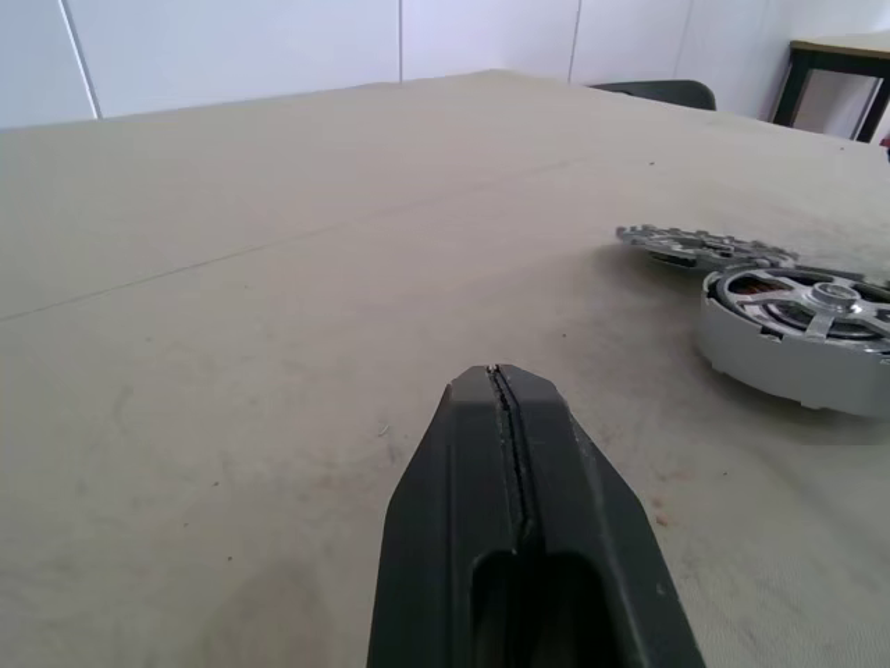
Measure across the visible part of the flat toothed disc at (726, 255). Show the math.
True size: about 8.9 cm
Edge pixels: (617, 234), (787, 267)
Apparent size = sqrt((787 - 617)^2 + (267 - 234)^2) = 173 px
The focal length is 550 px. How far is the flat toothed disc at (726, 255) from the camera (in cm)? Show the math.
Distance from the camera = focal length * true size / apparent size = 550 * 8.9 / 173 = 28.3 cm
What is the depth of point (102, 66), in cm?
55.4
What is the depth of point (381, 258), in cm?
30.3
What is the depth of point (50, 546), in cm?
14.5
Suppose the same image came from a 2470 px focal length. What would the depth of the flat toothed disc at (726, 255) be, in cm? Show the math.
Distance from the camera = focal length * true size / apparent size = 2470 * 8.9 / 173 = 127.1 cm
